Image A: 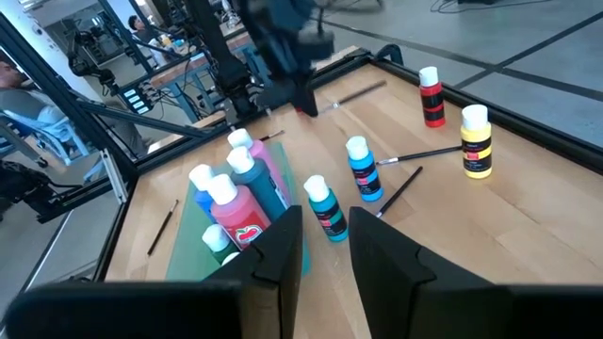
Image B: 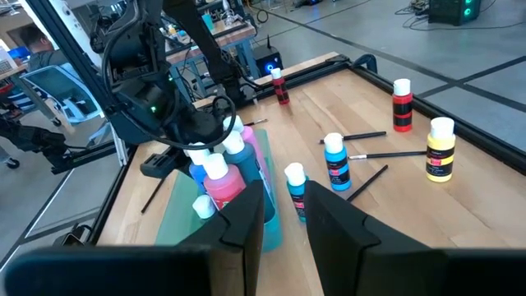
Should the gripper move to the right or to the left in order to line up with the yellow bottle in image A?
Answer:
right
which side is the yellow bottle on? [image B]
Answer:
right
